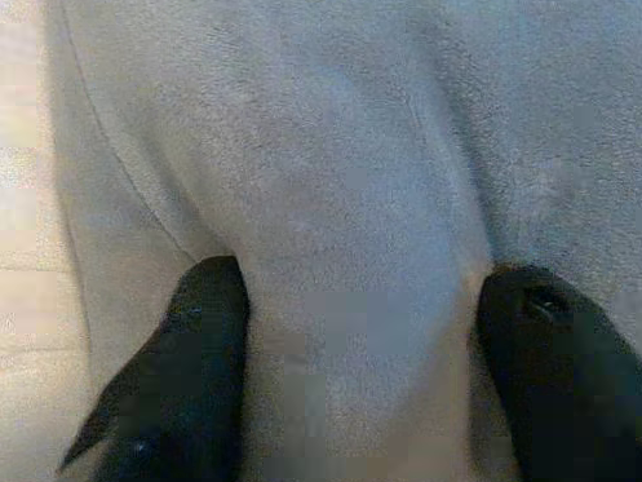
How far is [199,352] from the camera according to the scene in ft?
0.22

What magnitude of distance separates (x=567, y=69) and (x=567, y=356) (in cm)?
5.0

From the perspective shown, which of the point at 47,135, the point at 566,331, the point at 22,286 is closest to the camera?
the point at 566,331

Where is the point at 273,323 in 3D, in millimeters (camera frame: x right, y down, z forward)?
(-7, 12, 75)

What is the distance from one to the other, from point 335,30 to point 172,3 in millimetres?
27

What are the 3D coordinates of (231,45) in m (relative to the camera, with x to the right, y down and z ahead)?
(-0.014, -0.029, 0.081)

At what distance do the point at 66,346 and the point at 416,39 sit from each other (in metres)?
0.11

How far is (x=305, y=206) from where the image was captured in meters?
0.08

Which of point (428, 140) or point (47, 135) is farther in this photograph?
point (47, 135)

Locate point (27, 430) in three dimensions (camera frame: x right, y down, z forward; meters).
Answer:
(-0.068, 0.044, 0.123)

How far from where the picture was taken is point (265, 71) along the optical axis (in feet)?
0.26

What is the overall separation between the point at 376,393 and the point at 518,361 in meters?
0.02

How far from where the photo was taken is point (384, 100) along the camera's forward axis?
0.08 metres

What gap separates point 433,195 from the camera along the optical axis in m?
0.08

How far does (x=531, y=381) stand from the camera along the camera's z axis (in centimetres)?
7.3

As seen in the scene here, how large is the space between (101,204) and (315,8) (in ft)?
0.25

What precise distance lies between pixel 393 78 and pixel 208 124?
0.03 meters

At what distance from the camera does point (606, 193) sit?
3.50 inches

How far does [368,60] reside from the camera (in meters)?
0.08

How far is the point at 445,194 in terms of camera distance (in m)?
0.09

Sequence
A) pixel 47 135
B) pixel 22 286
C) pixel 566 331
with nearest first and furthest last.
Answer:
pixel 566 331 < pixel 22 286 < pixel 47 135

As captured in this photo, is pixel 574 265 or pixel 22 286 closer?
pixel 574 265
